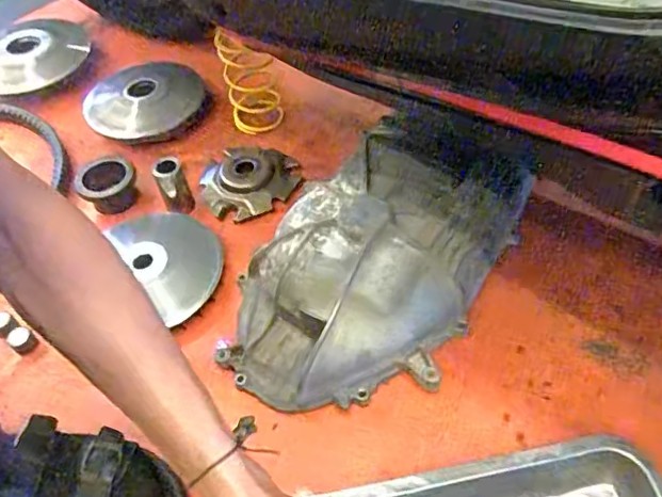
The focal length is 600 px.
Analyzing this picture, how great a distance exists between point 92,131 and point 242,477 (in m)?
0.60

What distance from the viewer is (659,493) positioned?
44.3 cm

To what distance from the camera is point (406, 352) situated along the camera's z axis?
533 millimetres

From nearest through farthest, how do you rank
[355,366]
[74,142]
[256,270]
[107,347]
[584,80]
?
[584,80] → [107,347] → [355,366] → [256,270] → [74,142]

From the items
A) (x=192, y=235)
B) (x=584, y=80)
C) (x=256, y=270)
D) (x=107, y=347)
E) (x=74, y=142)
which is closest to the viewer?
(x=584, y=80)

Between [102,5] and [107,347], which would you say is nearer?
[107,347]

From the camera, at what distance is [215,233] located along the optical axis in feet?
2.29

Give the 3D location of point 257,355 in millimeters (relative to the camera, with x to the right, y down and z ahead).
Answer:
(-69, 101, 563)

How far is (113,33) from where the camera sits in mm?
995

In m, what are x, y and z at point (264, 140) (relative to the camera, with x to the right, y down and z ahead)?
(-0.087, -0.142, 0.784)

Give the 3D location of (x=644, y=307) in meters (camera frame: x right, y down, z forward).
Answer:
(0.313, 0.059, 0.596)

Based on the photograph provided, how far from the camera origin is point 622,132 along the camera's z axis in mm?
309

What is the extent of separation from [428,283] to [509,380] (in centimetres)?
12.3

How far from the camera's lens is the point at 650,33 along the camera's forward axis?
0.805 feet

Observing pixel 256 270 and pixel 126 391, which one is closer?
pixel 126 391

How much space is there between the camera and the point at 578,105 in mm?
314

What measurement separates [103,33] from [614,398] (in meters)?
0.94

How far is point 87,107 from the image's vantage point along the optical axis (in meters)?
0.82

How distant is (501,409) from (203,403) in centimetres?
28.5

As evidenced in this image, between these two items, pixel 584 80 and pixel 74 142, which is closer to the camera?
pixel 584 80

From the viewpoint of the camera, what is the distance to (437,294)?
0.53 meters

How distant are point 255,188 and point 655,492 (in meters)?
0.49

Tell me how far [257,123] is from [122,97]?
0.19 m
